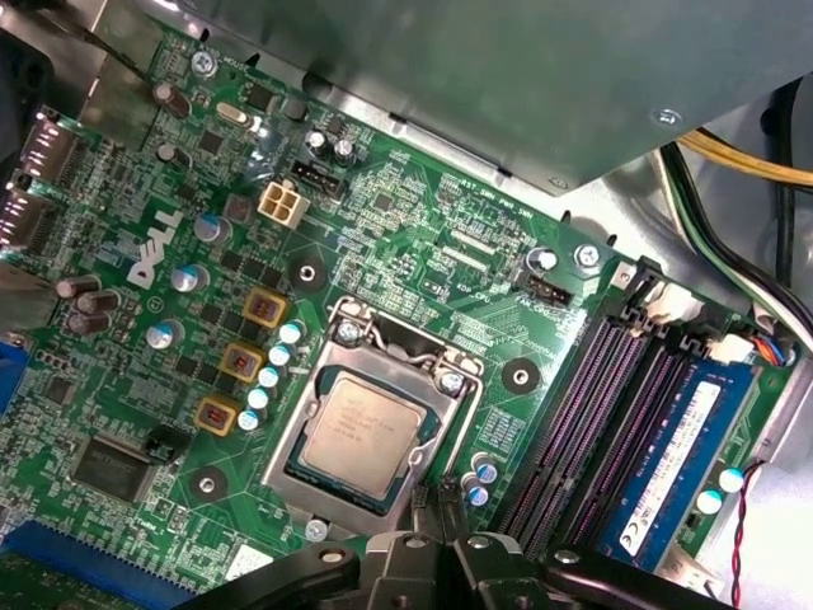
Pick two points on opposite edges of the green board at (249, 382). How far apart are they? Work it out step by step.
Actual size ≈ 15.9 cm
Endpoints: (156, 573), (374, 131)
Apparent size = √((374 - 156)² + (573 - 131)²) = 493 px
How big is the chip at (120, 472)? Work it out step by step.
Actual size ≈ 2.3 cm
Endpoints: (81, 455), (149, 485)
Apparent size = √((149 - 81)² + (485 - 455)²) = 74 px
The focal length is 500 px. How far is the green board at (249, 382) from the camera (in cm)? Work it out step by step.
Distance from the camera = focal length × actual size / apparent size = 500 × 15.9 / 493 = 16.1 cm
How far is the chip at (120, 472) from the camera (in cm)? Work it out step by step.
Distance from the camera = focal length × actual size / apparent size = 500 × 2.3 / 74 = 15.5 cm
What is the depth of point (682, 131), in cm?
9.4
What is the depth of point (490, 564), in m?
0.10
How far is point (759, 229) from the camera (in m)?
0.17
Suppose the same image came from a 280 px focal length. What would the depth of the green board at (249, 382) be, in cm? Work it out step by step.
Distance from the camera = focal length × actual size / apparent size = 280 × 15.9 / 493 = 9.0 cm
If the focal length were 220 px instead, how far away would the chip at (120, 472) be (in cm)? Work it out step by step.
Distance from the camera = focal length × actual size / apparent size = 220 × 2.3 / 74 = 6.8 cm
